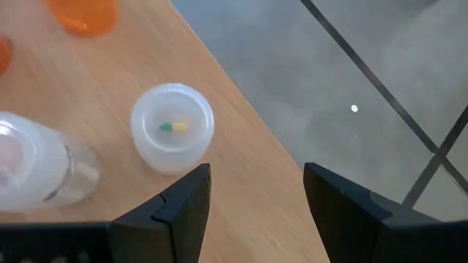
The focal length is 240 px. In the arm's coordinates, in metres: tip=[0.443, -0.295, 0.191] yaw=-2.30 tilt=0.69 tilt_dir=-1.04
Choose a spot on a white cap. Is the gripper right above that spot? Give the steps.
White cap: pixel (171, 104)
Spot straight below the gripper: (237, 180)
Gap right in the picture ≈ -0.043 m
Gap up in the picture ≈ 0.034 m
Picture right, in the arm's axes = (cos(yaw), sin(yaw)) = (cos(-2.30), sin(-2.30)) = (-0.666, -0.746)
Picture up, in the arm's axes = (-sin(yaw), cos(yaw)) = (0.746, -0.666)
Move = gap right * picture right + gap up * picture up = -0.043 * (-0.666, -0.746) + 0.034 * (0.746, -0.666) = (0.054, 0.009) m
Target = tip + move = (0.443, -0.295) + (0.054, 0.009) = (0.497, -0.286) m
Length of the move = sqrt(0.054^2 + 0.009^2) = 0.055 m
Lined up (within 0.02 m)? 0.055 >= 0.02, so no
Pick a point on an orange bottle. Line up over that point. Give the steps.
Orange bottle: pixel (86, 17)
Spot straight below the gripper: (237, 180)
Gap right in the picture ≈ -0.096 m
Gap up in the picture ≈ 0.088 m
Picture right, in the arm's axes = (cos(yaw), sin(yaw)) = (cos(-2.30), sin(-2.30)) = (-0.666, -0.746)
Picture up, in the arm's axes = (-sin(yaw), cos(yaw)) = (0.746, -0.666)
Move = gap right * picture right + gap up * picture up = -0.096 * (-0.666, -0.746) + 0.088 * (0.746, -0.666) = (0.130, 0.013) m
Target = tip + move = (0.443, -0.295) + (0.130, 0.013) = (0.573, -0.282) m
Length of the move = sqrt(0.130^2 + 0.013^2) = 0.131 m
Lined up to begin with (within 0.02 m)? 0.131 >= 0.02, so no
